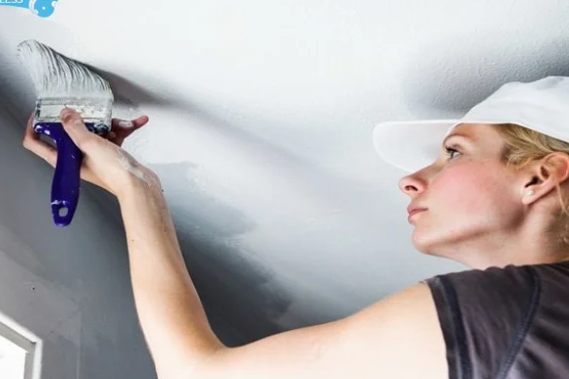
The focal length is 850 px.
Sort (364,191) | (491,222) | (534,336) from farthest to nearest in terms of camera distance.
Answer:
(364,191) → (491,222) → (534,336)

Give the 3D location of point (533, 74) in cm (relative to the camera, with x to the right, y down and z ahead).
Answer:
(36, -17, 123)

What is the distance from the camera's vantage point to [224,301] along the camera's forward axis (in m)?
1.87

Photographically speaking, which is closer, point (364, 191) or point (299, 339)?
point (299, 339)

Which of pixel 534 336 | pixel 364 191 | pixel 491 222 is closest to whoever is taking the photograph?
pixel 534 336

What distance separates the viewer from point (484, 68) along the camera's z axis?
1218 mm

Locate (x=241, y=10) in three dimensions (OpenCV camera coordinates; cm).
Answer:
(-6, -23, 112)

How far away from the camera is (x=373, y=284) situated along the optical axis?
1817 mm

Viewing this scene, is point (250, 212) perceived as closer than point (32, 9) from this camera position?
No

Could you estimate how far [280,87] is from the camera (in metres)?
1.26

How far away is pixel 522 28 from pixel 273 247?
2.30ft

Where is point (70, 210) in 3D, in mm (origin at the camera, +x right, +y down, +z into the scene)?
(-292, 28, 1174)

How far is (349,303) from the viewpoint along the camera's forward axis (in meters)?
1.90

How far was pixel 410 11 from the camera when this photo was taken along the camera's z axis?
3.69ft

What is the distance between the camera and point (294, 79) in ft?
4.07

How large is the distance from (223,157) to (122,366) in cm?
42

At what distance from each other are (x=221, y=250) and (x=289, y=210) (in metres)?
0.20

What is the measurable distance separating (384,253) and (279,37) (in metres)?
0.66

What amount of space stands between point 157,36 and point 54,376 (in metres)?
0.52

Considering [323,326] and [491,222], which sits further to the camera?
[491,222]

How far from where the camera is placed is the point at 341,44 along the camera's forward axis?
1.18 meters

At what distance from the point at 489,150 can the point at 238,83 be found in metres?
0.37

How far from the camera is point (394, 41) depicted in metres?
1.17
